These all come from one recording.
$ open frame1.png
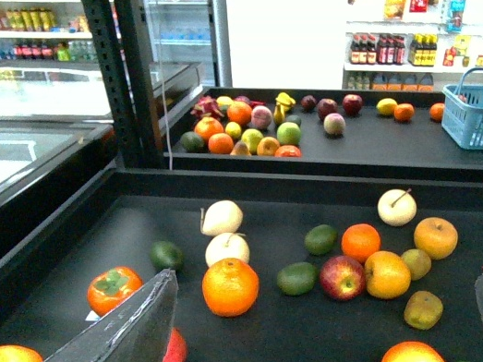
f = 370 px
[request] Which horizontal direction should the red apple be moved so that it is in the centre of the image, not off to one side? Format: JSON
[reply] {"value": "left"}
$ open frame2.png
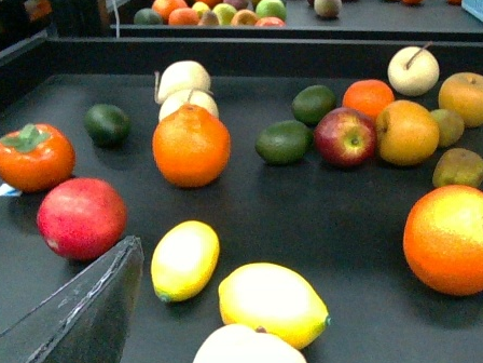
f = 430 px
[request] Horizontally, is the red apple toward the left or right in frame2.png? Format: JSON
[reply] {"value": "left"}
